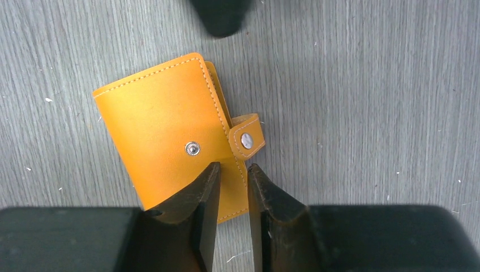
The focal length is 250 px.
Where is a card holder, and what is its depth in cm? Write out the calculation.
Pixel: (175, 132)
Opposite edges: (126, 169), (257, 115)
Size in pixels = √((257 - 126)² + (169 - 115)²) = 142 px
Actual size ≈ 8.6 cm
Distance = focal length · actual size / size in pixels = 250 · 8.6 / 142 = 15.1 cm
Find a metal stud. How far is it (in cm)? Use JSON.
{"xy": [192, 147], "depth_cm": 14.5}
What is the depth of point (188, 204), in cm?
8.4
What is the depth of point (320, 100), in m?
0.178
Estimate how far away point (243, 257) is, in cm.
19.4
